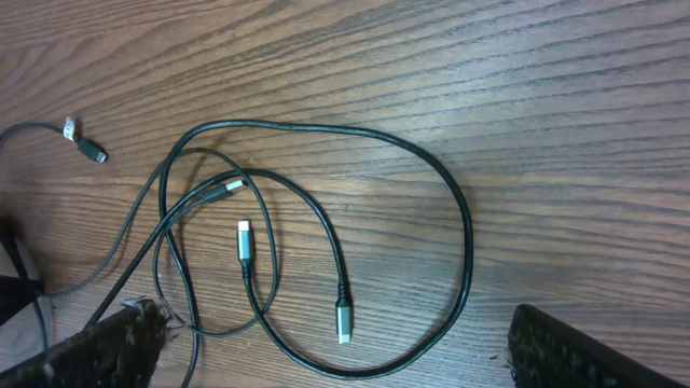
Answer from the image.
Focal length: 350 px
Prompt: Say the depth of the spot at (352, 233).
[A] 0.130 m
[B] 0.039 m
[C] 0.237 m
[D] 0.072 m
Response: C

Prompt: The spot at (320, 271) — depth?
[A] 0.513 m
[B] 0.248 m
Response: B

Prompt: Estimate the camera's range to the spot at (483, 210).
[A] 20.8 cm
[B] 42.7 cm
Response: A

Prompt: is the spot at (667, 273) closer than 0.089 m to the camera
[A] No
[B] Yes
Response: A

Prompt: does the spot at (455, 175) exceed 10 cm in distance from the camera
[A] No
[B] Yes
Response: B

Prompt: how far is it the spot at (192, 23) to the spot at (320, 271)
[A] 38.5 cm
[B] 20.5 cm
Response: B

